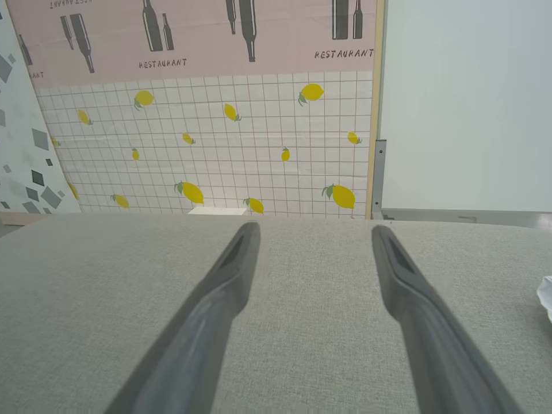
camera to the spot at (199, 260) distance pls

Around 16.4 in.

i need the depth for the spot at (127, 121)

Around 43.5 in.

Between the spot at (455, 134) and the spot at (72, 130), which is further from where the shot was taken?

The spot at (72, 130).

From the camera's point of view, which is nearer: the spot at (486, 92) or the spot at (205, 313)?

The spot at (205, 313).

